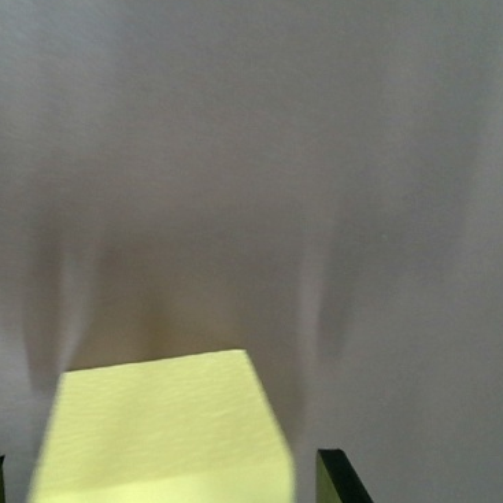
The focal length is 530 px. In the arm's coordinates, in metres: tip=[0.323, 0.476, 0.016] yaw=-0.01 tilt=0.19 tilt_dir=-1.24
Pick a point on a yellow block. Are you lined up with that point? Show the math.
Yellow block: at (162, 487)
Where the gripper would land: (160, 459)
Error right in the image ≈ 0.001 m
Error up in the image ≈ 0.027 m, after correcting for the viewing angle (in raw pixels, the point is below the landing spot)
Image right, in the arm's axes = (cos(yaw), sin(yaw)) = (cos(-0.01), sin(-0.01)) = (1.000, -0.010)
Image up, in the arm's axes = (-sin(yaw), cos(yaw)) = (0.010, 1.000)
Move = error right · image right + error up · image up = 0.001 · (1.000, -0.010) + 0.027 · (0.010, 1.000) = (0.001, 0.027) m
Target = tip + move = (0.323, 0.476) + (0.001, 0.027) = (0.324, 0.503) m
Distance to move = √(0.001² + 0.027²) = 0.027 m
Lined up (within 0.02 m)? 0.027 ≥ 0.02, so no
